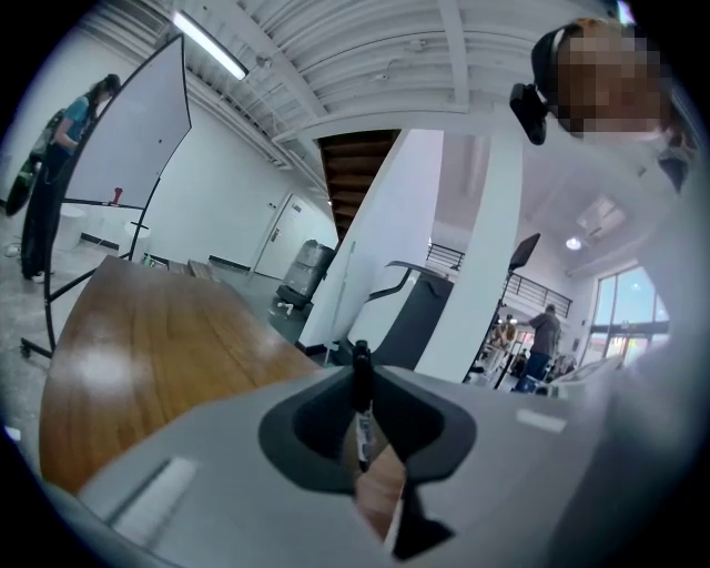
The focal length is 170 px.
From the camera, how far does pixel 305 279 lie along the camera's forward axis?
2375mm

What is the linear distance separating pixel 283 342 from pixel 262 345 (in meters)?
0.090

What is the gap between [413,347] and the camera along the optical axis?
1094mm

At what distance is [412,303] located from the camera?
3.905 feet

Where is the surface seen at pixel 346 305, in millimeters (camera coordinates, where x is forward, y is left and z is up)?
(1429, 85, -183)

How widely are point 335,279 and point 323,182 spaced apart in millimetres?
2852

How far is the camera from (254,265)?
3.253m

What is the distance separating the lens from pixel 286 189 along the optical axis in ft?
10.596

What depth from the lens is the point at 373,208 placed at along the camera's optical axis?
4.180 ft

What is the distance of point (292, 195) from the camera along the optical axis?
11.178ft

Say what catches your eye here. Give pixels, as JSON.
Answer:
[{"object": "marker", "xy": [361, 401]}]

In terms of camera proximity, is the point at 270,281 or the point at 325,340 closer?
the point at 325,340

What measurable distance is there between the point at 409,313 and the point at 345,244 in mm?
708

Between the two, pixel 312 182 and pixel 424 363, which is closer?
pixel 424 363

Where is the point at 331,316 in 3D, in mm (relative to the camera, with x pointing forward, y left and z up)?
(1321, 205, -260)

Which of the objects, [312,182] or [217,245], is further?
[312,182]

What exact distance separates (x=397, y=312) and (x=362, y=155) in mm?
2162

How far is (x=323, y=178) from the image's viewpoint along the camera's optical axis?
3.031 m
